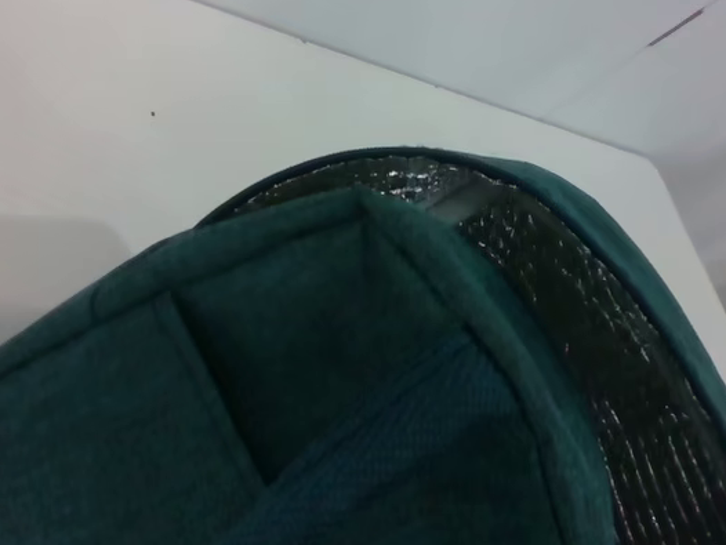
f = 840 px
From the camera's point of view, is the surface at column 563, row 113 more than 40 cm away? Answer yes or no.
yes
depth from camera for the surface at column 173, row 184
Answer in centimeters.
38.2 cm
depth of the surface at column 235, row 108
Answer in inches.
17.2 in
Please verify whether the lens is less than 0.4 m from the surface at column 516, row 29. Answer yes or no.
no
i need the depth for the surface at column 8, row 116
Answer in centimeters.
33.3 cm
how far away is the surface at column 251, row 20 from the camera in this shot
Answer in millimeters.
474 mm
